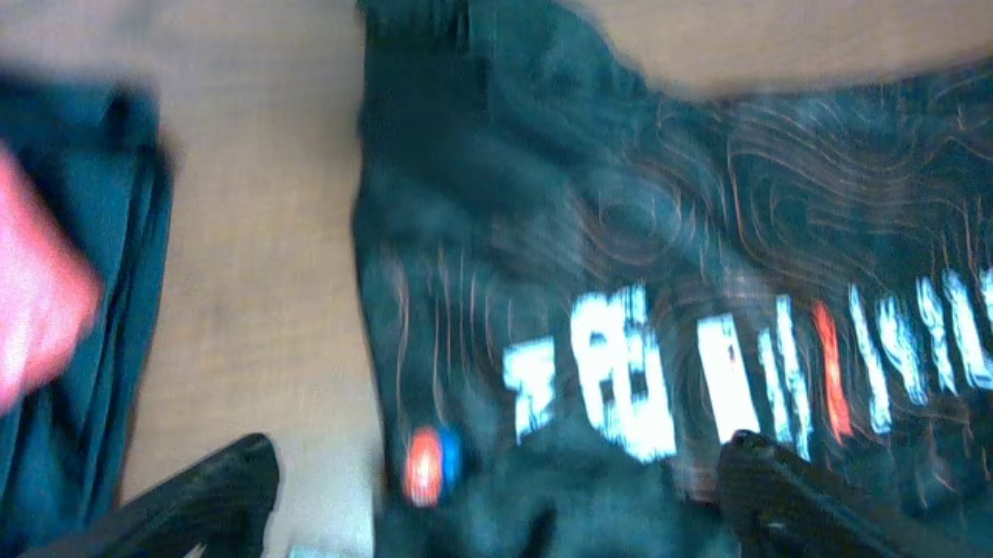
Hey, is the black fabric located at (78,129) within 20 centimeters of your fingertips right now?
No.
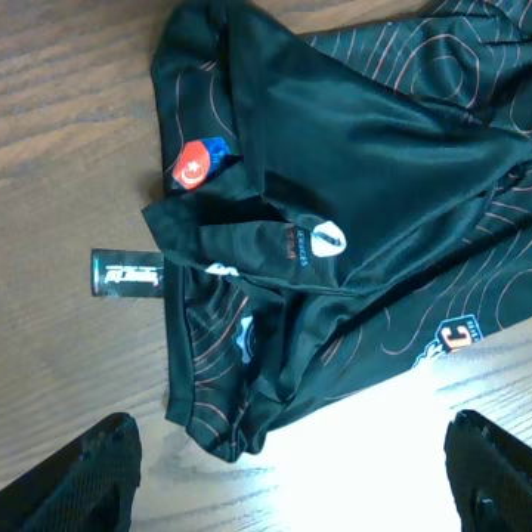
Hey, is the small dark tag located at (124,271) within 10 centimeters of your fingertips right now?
No.
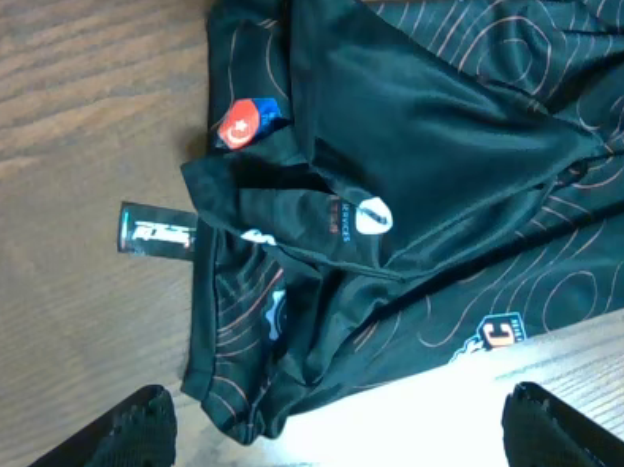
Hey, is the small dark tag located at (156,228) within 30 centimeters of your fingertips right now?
Yes.
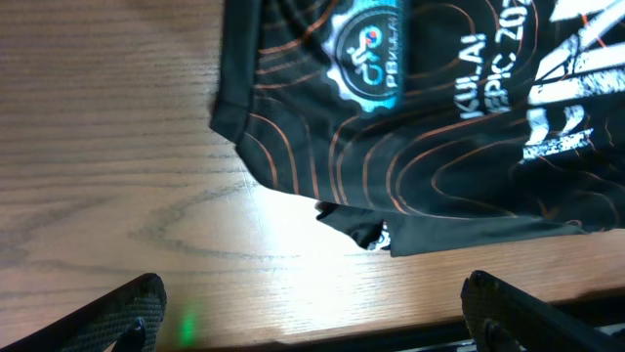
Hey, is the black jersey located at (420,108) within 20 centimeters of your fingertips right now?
Yes.
